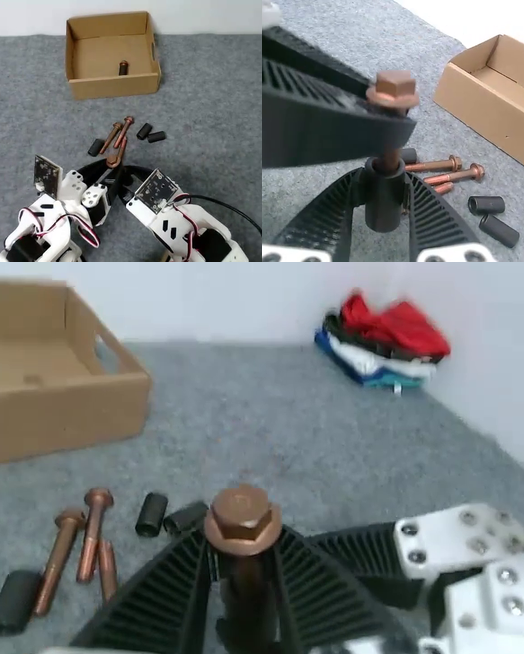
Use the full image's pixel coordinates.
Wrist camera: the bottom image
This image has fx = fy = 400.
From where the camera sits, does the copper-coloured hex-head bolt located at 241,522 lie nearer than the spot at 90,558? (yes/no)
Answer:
Yes.
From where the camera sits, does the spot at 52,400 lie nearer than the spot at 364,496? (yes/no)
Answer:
Yes.
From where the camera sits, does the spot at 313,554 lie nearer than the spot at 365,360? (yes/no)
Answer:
Yes.
